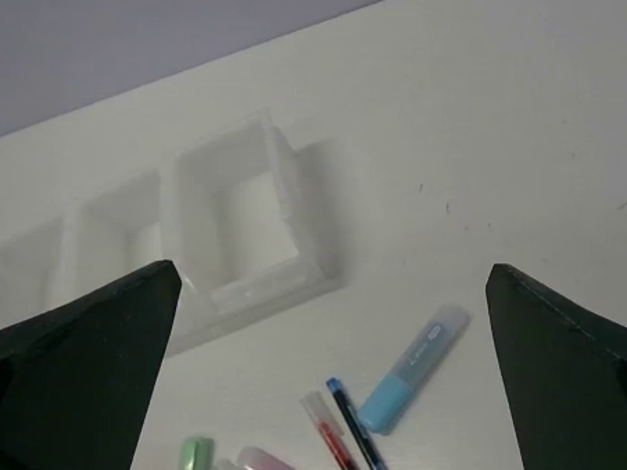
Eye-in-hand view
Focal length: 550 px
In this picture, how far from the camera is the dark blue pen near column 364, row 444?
43cm.

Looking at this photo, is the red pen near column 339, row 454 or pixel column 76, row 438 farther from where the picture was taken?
The red pen near column 339, row 454.

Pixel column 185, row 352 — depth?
54cm.

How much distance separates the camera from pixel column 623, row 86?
48cm.

